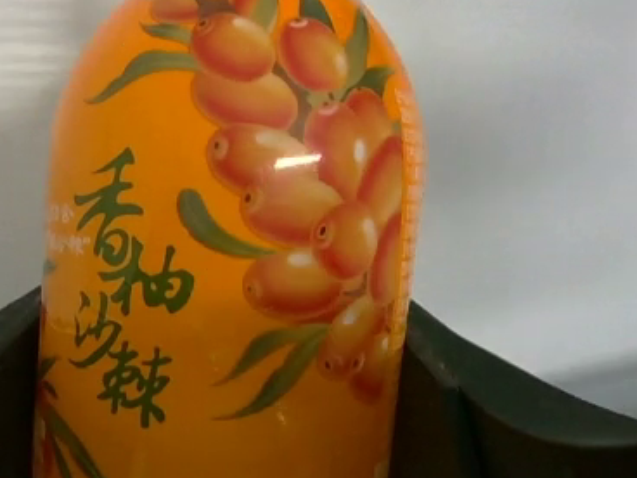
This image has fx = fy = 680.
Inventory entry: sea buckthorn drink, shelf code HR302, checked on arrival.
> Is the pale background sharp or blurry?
The pale background is blurry.
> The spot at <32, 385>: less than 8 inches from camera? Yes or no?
yes
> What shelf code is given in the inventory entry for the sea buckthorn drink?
The shelf code is HR302.
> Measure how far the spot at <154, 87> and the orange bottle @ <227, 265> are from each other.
1.1 inches
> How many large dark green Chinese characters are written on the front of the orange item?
There are four large dark green characters.
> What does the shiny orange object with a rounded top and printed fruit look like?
It looks like a drink bottle with a printed wrapper.
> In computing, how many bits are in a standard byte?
Eight bits
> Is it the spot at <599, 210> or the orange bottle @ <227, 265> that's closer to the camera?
the orange bottle @ <227, 265>
